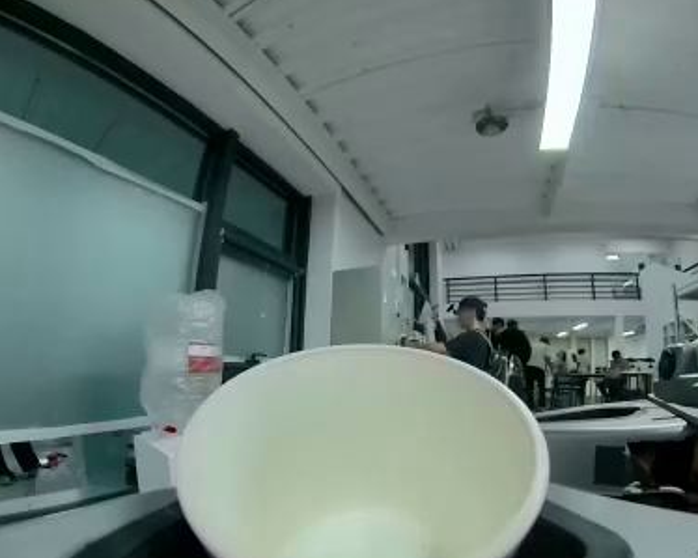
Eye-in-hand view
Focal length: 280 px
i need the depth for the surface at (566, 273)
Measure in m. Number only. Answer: 3.955
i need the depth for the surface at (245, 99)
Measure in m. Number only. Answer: 1.534
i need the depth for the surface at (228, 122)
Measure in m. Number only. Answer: 1.680
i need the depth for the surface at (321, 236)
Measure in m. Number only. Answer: 2.360
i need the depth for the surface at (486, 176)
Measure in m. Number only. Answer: 2.510
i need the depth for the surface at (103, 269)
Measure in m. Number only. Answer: 1.052
